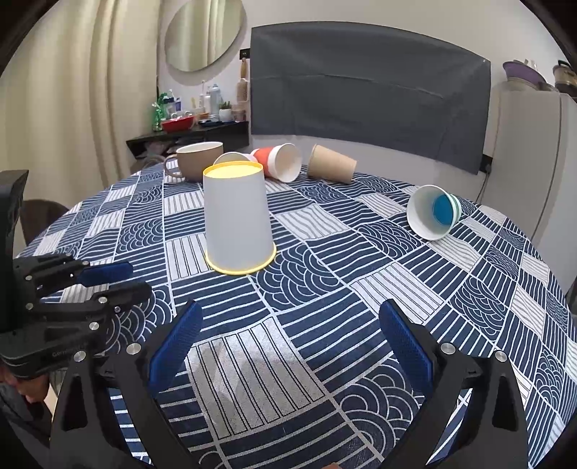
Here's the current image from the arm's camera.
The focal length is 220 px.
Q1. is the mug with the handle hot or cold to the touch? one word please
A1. unknown

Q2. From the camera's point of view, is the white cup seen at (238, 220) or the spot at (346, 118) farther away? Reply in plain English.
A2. I think the spot at (346, 118).

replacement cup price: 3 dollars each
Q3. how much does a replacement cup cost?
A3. a replacement cup costs 3 dollars.

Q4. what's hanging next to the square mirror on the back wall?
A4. the mirror is actually round, and there's a large dark panel to the right of it.

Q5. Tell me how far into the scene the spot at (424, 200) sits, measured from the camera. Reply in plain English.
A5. 289 millimetres or so.

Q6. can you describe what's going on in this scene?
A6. a black gripper with blue pads is reaching over a table covered in a patterned cloth, with several cups on it, some standing and some tipped over. behind the table there's a big dark panel on the wall, a round mirror and a dark ledge holding bottles and other small things.

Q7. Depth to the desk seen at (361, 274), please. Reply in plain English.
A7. 206 millimetres.

